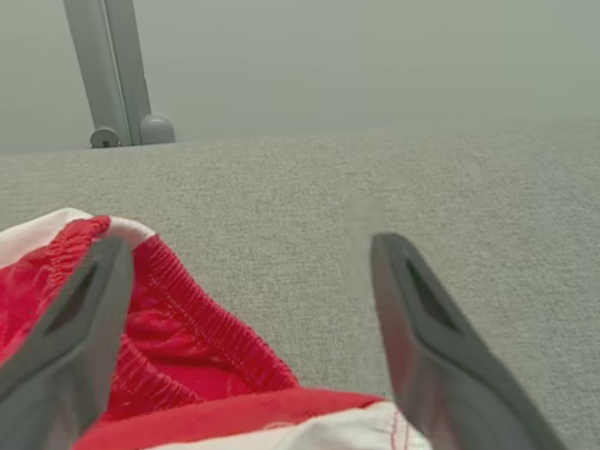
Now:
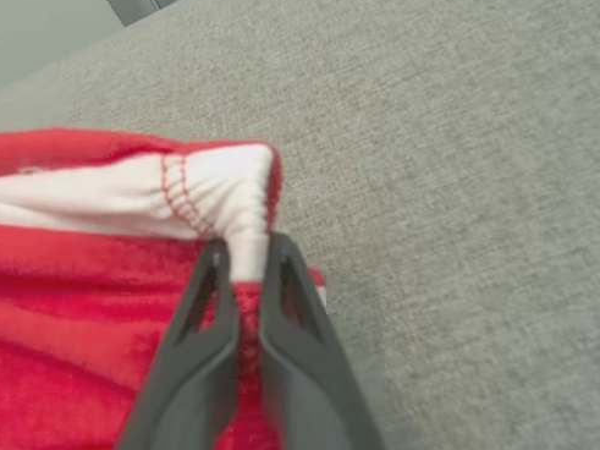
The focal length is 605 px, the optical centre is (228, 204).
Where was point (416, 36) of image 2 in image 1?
[305, 256]
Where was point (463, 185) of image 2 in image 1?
[302, 356]
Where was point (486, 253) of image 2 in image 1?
hidden
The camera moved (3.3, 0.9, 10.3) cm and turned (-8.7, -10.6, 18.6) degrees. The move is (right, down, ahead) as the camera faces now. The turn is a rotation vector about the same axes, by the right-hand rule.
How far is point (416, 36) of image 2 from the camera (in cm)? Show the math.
Same point in image 1: (305, 256)
Lens distortion: small
Without the rotation = (305, 256) rotated by (8.7, 10.6, -18.6) degrees = (419, 118)
Parallax in y = 118 − 36 = 82 px
Pixels from centre = 118 − 204 = -86 px
Depth = (focal length × move down − pixels from centre × move ahead) ÷ parallax = (605 × 0.9 − (-86) × 10.3) ÷ 82 = (544.5 − (-885.8)) ÷ 82 = 1430.3 ÷ 82 = 17.4 cm
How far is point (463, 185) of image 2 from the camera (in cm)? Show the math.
Same point in image 1: (302, 356)
Lens distortion: small
Without the rotation = (302, 356) rotated by (8.7, 10.6, -18.6) degrees = (446, 217)
Parallax in y = 217 − 185 = 32 px
Pixels from centre = 217 − 204 = 13 px
Depth = (focal length × move down − pixels from centre × move ahead) ÷ parallax = (605 × 0.9 − 13 × 10.3) ÷ 32 = (544.5 − 133.9) ÷ 32 = 410.6 ÷ 32 = 12.8 cm
